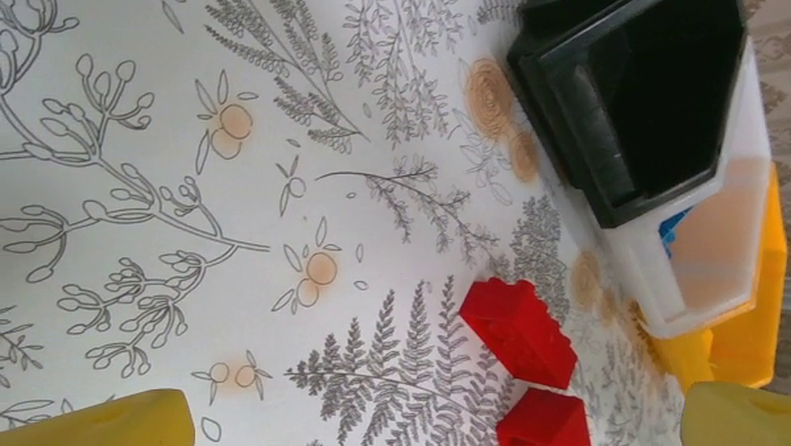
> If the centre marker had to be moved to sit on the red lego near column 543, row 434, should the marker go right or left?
right
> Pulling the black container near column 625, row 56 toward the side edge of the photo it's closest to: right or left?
right
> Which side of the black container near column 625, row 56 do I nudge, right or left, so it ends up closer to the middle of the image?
right
